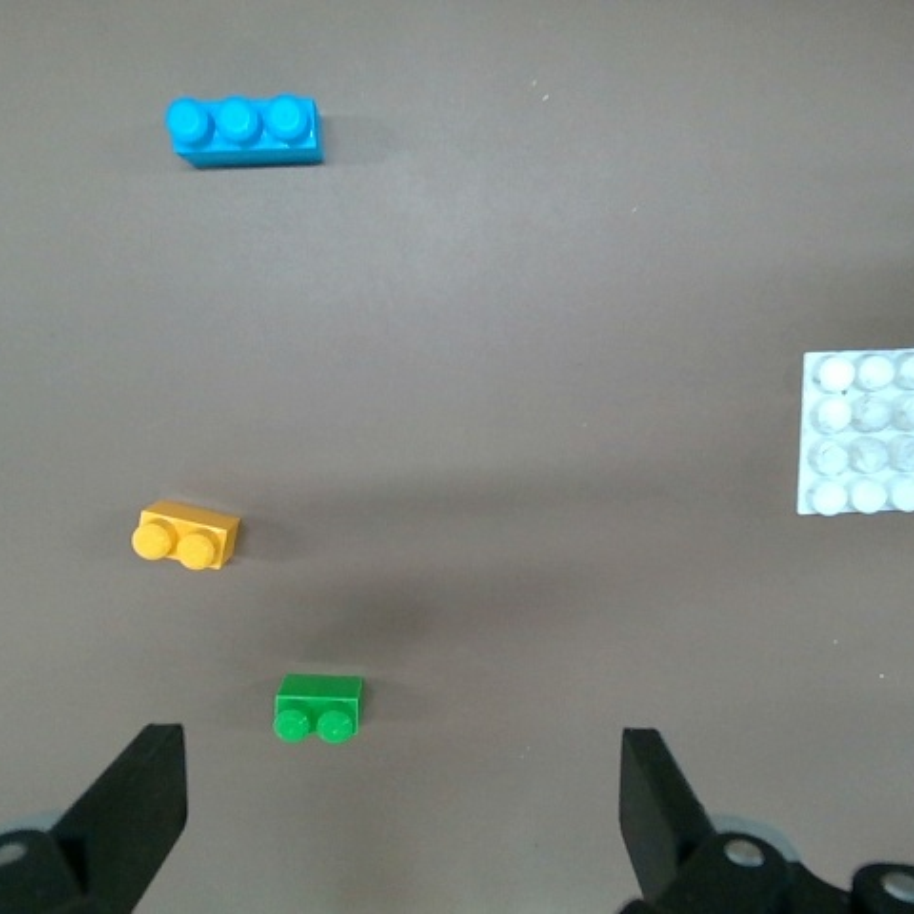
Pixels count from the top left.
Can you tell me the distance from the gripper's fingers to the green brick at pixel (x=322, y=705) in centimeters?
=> 41.9 cm
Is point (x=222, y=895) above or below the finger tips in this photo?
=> below
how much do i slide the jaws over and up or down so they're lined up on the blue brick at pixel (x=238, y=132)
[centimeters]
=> left 12.9 cm / up 24.9 cm
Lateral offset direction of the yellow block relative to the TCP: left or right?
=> left
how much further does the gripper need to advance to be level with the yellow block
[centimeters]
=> 36.3 cm
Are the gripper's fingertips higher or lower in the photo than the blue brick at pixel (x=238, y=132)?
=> lower
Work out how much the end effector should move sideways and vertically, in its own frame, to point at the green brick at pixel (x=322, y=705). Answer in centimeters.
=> left 8.9 cm / down 15.3 cm
